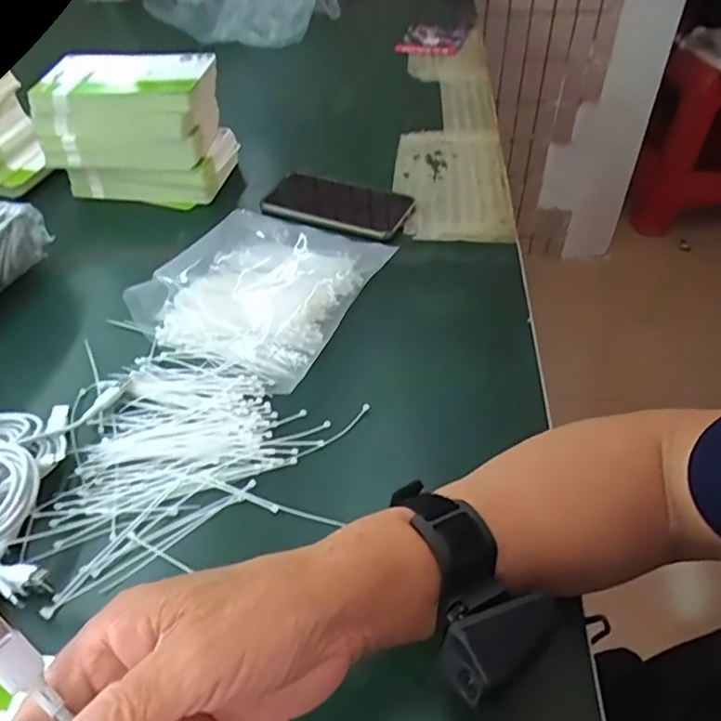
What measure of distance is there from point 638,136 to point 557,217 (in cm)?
34.6

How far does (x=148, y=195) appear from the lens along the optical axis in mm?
658

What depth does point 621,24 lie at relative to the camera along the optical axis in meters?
1.130

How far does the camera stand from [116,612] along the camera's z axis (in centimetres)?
24.1

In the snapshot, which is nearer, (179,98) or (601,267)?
(179,98)

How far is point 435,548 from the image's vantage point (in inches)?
11.01

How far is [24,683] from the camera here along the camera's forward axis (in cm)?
21.9

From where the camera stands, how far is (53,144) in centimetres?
61.5

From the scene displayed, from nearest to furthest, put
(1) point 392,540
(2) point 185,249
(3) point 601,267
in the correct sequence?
(1) point 392,540 < (2) point 185,249 < (3) point 601,267

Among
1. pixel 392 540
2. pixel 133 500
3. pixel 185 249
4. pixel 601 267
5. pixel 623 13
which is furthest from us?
pixel 601 267

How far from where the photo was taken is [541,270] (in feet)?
5.531

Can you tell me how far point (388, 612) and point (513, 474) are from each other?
0.329 feet

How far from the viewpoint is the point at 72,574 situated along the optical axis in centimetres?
38.8

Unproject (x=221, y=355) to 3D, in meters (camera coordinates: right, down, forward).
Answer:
(-0.116, -0.004, 0.495)

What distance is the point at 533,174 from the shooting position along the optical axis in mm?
1423

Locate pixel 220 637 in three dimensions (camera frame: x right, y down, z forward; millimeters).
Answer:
(-52, 104, 221)

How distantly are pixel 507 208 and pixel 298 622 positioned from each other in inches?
19.52

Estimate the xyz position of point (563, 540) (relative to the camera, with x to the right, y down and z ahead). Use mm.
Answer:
(108, 96, 314)

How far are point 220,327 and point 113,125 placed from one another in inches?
10.19

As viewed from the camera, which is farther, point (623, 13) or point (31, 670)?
point (623, 13)

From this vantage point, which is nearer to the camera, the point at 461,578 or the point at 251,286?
the point at 461,578

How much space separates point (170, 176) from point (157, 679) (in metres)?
0.541

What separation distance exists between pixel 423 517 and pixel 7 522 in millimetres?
259
